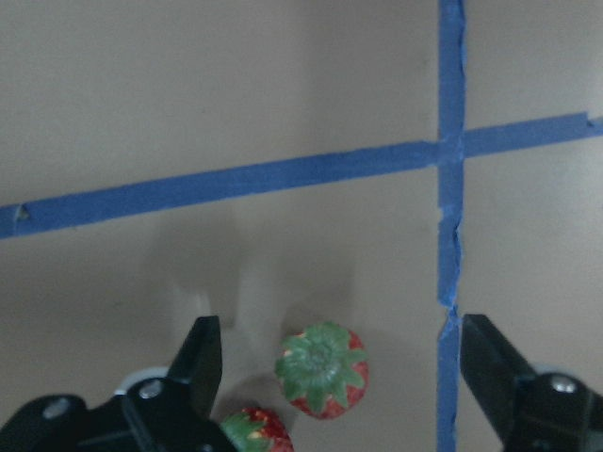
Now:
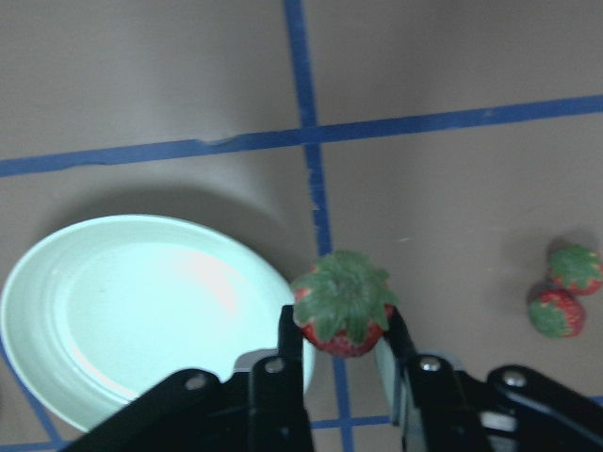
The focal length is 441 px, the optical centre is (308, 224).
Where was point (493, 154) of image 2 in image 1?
[81, 280]
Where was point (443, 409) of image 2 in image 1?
on the gripper
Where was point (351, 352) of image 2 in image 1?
moved
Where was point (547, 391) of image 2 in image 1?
on the gripper
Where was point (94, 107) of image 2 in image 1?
out of view
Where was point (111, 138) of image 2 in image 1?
out of view
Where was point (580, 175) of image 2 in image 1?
[258, 296]
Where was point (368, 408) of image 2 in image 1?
out of view
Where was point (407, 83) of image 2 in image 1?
out of view
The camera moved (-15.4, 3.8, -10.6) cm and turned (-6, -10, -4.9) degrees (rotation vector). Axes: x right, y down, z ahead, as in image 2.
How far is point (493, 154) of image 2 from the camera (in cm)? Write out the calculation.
Same point in image 1: (81, 280)
Lens distortion: small
Without the rotation = (81, 280) rotated by (6, 10, 4.9) degrees = (170, 216)
Disparity in x = 170 - 493 = -323 px
Pixels from centre = 170 - 308 = -138 px
Depth = (focal length * move right - pixels from centre * move ahead) / disparity = (441 * (-15.4) - (-138) * (-10.6)) / (-323) = (-6791.4 - 1462.8) / (-323) = -8254.2 / (-323) = 25.6 cm
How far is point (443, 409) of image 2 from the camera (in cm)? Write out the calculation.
Same point in image 1: it moves with the camera, so can't triangulate
Depth ≈ 9.2 cm
